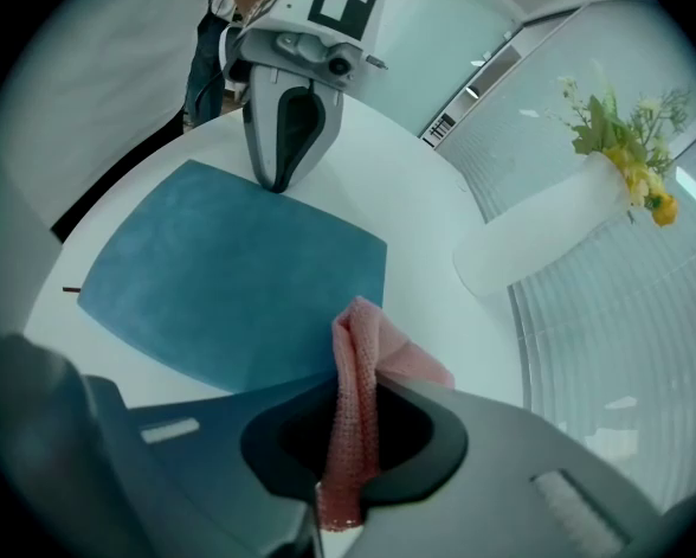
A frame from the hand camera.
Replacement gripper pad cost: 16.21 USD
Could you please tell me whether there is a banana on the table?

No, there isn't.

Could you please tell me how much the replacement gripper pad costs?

16.21 USD

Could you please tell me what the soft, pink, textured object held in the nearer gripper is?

It looks like a pink piece of cloth.

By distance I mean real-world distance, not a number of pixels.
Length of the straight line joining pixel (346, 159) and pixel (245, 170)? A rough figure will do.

15 cm

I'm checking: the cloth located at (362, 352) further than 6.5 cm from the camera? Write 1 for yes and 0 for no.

1

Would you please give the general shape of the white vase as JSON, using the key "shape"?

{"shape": "cylindrical"}

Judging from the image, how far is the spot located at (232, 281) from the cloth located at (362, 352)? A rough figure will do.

9 cm

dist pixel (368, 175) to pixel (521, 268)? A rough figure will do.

24 cm

